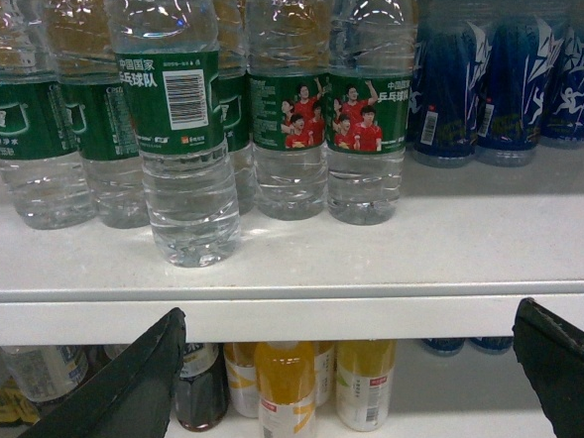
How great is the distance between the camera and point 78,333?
0.844ft

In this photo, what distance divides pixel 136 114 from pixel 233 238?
0.10m

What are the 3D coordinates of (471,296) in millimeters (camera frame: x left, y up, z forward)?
(-119, -52, 256)

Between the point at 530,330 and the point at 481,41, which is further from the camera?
the point at 481,41

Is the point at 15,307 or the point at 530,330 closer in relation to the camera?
the point at 530,330

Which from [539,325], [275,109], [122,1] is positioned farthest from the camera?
[275,109]

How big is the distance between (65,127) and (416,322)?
29.2cm

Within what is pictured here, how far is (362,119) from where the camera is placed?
279 millimetres

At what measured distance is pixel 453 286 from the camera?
0.836ft

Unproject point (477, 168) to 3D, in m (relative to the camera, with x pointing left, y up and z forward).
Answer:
(-0.206, 0.056, 0.430)

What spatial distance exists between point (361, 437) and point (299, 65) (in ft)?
1.38

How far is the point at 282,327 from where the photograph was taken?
0.26m

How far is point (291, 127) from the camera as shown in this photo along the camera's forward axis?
29.5 centimetres

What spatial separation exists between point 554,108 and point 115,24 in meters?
0.49

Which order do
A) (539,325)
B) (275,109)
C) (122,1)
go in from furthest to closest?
(275,109), (122,1), (539,325)

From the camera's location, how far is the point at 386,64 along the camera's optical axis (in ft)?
0.88

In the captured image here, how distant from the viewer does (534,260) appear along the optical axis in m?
0.28

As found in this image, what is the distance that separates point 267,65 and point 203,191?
101 mm

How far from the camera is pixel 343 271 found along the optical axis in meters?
0.27

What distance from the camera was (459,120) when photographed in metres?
0.41

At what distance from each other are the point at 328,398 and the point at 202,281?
30.6cm

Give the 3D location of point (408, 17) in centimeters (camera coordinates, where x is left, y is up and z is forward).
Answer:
(-7.9, 13.7, 26.6)

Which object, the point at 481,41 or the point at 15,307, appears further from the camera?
the point at 481,41
